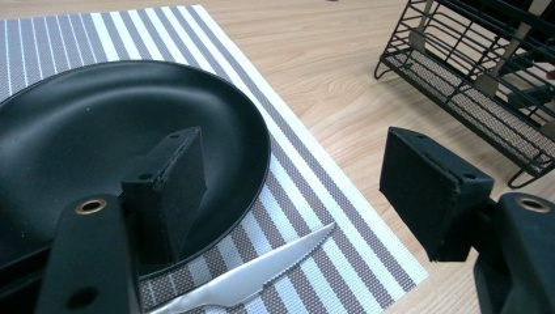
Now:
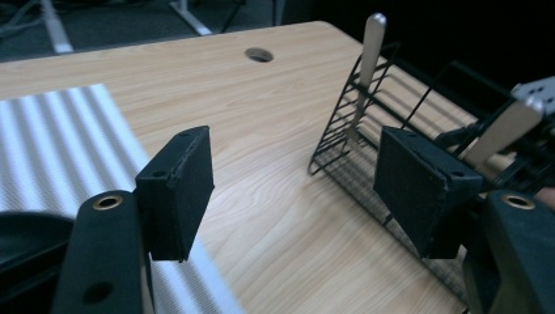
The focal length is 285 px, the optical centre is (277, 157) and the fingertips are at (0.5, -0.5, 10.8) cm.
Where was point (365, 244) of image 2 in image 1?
[425, 127]
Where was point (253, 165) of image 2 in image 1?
[327, 67]
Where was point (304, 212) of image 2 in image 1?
[371, 101]
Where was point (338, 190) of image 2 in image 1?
[402, 89]
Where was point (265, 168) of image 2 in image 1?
[337, 70]
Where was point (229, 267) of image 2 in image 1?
[311, 124]
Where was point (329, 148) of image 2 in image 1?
[396, 53]
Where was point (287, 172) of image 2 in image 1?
[355, 74]
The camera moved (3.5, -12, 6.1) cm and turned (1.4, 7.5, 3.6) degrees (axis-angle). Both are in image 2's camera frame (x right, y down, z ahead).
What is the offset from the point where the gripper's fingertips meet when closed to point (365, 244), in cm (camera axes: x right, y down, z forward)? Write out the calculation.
Same point in image 1: (425, 127)
Lens distortion: small
With the camera's turn undone = (425, 127) rotated by (-1.4, -7.5, -3.6) degrees = (378, 128)
Shift in y = 128 − 244 = -116 px
Pixels from centre = 128 − 157 = -29 px
Depth = (focal length × move down − pixels from centre × move ahead) ÷ shift = (285 × (-12) − (-29) × 6.1) ÷ (-116) = (-3420 − (-176.9)) ÷ (-116) = -3243.1 ÷ (-116) = 28.0 cm
Right of the camera = (x − centre x) × depth ÷ focal length = (365 − 277) × 28.0 ÷ 285 = 8.6 cm
Down from the camera = (y − centre y) × depth ÷ focal length = (244 − 157) × 28.0 ÷ 285 = 8.5 cm
From the fingertips = (right, down, depth) − fingertips = (8.6, 8.5, 28.0) − (0.5, -0.5, 10.8) = (8.1, 9.0, 17.2) cm
Between the fingers? no
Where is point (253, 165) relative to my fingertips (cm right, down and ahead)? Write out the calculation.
Same point in image 1: (327, 67)
Lens distortion: small
With the camera's turn undone = (327, 67) rotated by (-1.4, -7.5, -3.6) degrees = (284, 74)
Shift in y = 74 − 165 = -91 px
Pixels from centre = 74 − 157 = -83 px
Depth = (focal length × move down − pixels from centre × move ahead) ÷ shift = (285 × (-12) − (-83) × 6.1) ÷ (-91) = (-3420 − (-506.3)) ÷ (-91) = -2913.7 ÷ (-91) = 32.0 cm
Right of the camera = (x − centre x) × depth ÷ focal length = (253 − 277) × 32.0 ÷ 285 = -2.7 cm
Down from the camera = (y − centre y) × depth ÷ focal length = (165 − 157) × 32.0 ÷ 285 = 0.9 cm
From the fingertips = (right, down, depth) − fingertips = (-2.7, 0.9, 32.0) − (0.5, -0.5, 10.8) = (-3.2, 1.4, 21.2) cm
Between the fingers? no
